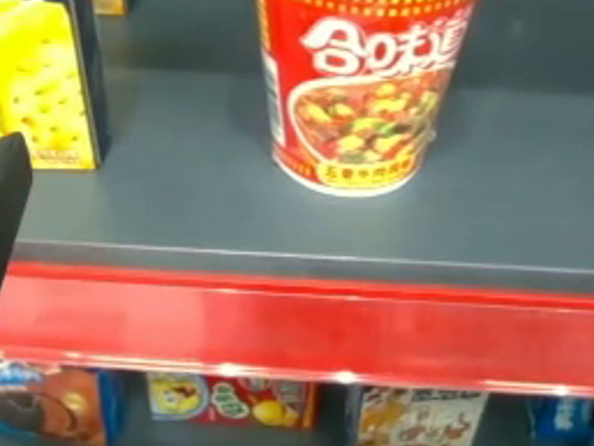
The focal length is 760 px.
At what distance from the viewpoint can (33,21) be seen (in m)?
0.26

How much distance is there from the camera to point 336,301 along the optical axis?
0.27 m

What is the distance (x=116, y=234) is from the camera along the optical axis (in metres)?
0.28

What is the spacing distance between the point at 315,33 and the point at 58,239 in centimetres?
12.0

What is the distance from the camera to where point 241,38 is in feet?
1.26

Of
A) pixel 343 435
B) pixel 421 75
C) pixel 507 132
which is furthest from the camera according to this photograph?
pixel 343 435

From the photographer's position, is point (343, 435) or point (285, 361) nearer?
point (285, 361)

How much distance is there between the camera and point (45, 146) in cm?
29.7

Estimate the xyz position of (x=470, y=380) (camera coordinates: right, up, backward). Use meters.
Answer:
(0.064, -0.058, -0.284)

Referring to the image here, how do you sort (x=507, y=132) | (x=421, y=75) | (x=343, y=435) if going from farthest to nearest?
(x=343, y=435)
(x=507, y=132)
(x=421, y=75)

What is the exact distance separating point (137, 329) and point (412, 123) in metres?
0.13

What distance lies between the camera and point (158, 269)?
0.28 metres

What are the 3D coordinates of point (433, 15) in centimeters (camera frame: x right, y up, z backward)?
(4.3, 6.6, -24.2)

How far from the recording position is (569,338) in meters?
0.28

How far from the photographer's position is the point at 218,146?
1.050 feet

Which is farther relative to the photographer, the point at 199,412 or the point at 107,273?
the point at 199,412

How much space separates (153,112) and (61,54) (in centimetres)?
7.0

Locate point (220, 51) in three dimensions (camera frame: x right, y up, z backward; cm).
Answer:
(-3.9, 8.6, -37.5)

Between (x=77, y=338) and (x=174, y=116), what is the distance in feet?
0.35

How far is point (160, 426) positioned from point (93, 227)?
15.99 inches

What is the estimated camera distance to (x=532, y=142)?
0.33 metres

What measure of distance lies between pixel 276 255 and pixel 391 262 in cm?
4.2

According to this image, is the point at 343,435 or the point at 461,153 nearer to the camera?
the point at 461,153
